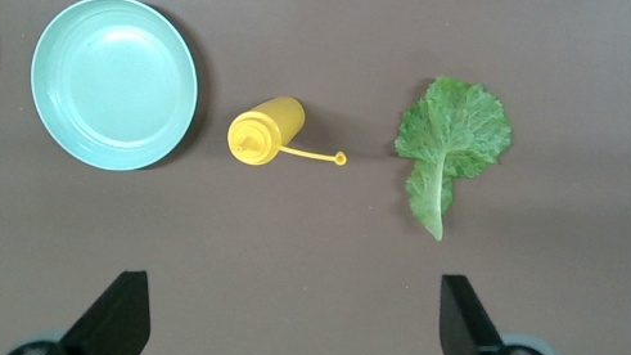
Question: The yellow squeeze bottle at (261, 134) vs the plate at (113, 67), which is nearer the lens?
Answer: Of the yellow squeeze bottle at (261, 134) and the plate at (113, 67), nearest the camera position is the yellow squeeze bottle.

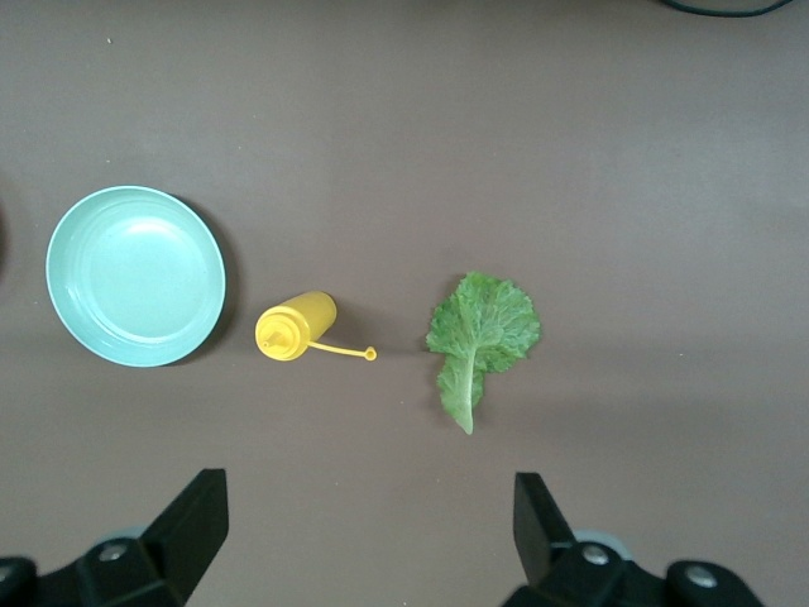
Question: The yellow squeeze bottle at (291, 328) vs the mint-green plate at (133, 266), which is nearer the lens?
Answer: Of the yellow squeeze bottle at (291, 328) and the mint-green plate at (133, 266), nearest the camera position is the yellow squeeze bottle.

